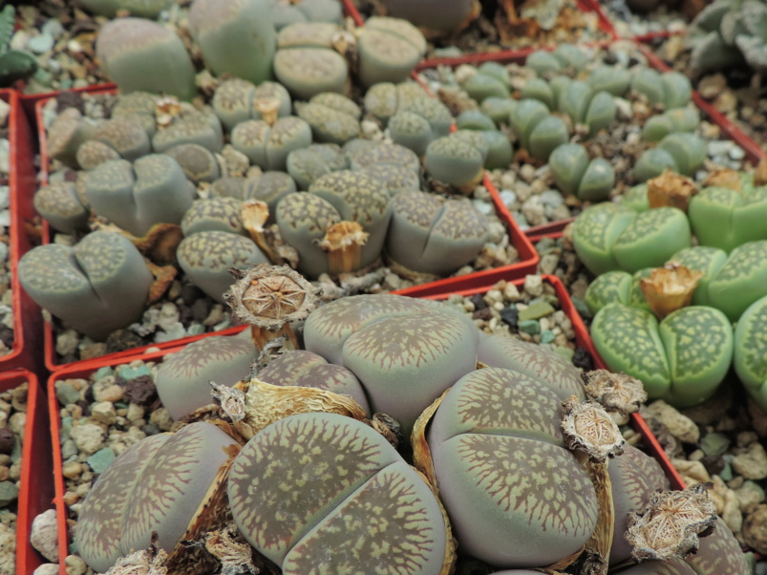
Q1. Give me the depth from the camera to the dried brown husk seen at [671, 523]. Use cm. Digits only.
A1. 9.4

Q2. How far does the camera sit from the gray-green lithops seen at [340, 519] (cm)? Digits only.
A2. 7.9

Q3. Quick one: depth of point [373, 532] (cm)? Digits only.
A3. 7.9

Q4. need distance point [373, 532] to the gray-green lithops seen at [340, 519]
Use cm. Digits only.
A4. 0.4

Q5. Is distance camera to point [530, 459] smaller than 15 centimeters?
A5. yes

